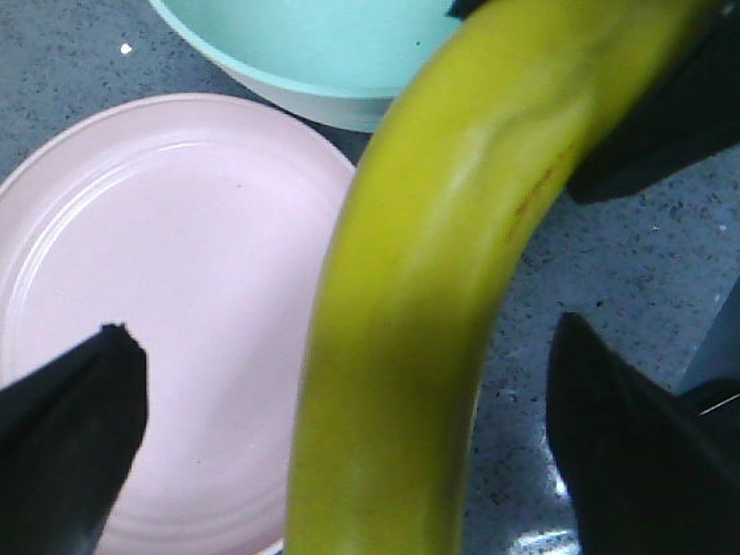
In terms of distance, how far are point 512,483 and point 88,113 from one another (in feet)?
0.854

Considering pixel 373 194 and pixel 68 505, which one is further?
pixel 373 194

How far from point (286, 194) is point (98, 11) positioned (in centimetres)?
15.4

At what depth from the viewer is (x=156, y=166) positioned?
11.85 inches

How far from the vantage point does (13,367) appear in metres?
0.288

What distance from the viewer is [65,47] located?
334 mm

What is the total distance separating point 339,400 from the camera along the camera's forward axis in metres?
0.120

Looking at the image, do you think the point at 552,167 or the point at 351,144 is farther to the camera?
the point at 351,144

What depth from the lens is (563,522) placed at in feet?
0.811

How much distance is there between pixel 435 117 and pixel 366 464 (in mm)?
62

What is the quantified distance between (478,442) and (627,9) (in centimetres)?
18.7

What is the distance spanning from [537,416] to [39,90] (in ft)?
0.940

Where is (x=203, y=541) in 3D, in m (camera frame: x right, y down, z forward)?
(-0.062, 0.098, 0.252)

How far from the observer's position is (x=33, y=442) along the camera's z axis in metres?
0.077

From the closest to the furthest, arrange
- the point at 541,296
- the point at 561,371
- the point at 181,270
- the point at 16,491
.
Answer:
the point at 16,491
the point at 561,371
the point at 541,296
the point at 181,270

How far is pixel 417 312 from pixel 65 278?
0.231m

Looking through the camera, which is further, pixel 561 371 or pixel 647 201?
pixel 647 201

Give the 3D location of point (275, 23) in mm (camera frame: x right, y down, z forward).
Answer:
(-42, -114, 287)

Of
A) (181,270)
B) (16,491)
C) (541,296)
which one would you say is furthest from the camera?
(181,270)

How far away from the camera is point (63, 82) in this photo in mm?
328

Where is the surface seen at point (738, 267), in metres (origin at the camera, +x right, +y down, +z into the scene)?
(0.143, -0.004, 0.258)

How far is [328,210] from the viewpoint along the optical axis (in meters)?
0.282

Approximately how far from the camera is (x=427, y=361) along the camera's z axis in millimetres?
117
